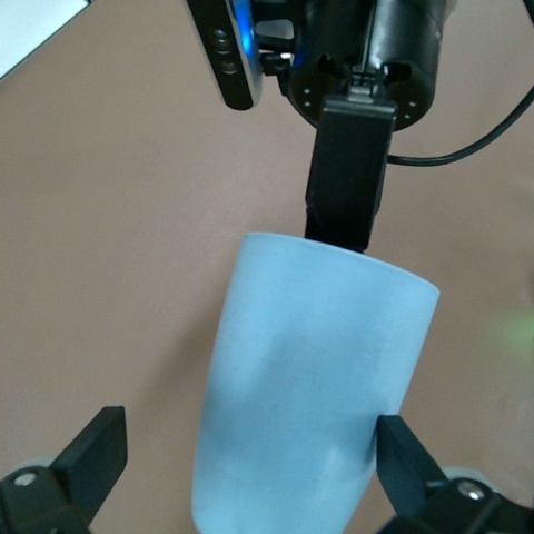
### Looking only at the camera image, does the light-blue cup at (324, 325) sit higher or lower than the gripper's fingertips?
higher

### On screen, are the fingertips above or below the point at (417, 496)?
above

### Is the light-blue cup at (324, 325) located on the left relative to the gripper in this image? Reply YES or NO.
NO

